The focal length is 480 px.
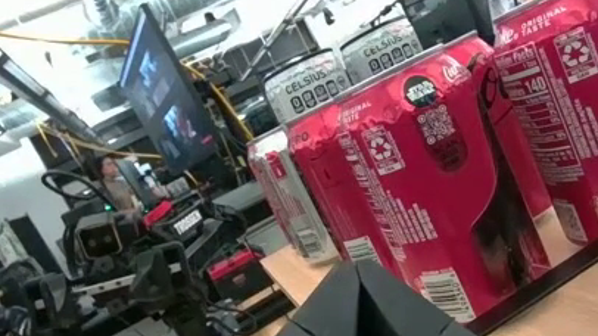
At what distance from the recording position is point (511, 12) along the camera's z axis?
8.74 inches

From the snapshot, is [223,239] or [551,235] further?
[223,239]

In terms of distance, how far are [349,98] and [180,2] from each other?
15.975 feet

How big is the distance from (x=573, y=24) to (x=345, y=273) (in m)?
0.166

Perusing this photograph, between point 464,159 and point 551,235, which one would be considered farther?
point 551,235

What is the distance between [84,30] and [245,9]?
59.95 inches

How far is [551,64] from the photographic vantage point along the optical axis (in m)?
0.205

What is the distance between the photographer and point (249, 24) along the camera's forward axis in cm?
496.1

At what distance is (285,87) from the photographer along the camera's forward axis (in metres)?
0.338

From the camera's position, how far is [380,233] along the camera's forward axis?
0.247 m

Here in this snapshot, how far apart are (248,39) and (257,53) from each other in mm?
168

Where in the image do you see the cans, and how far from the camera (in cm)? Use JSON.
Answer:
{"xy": [419, 179], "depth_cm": 19.8}

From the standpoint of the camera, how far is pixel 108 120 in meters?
4.525

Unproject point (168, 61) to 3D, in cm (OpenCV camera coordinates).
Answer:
(-30.6, -25.1, 116.0)

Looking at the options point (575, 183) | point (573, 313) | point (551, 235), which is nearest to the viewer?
point (573, 313)

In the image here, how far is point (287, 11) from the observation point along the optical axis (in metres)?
5.013

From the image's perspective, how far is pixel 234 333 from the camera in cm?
72.6

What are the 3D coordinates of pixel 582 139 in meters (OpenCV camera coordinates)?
(0.126, -0.013, 0.209)
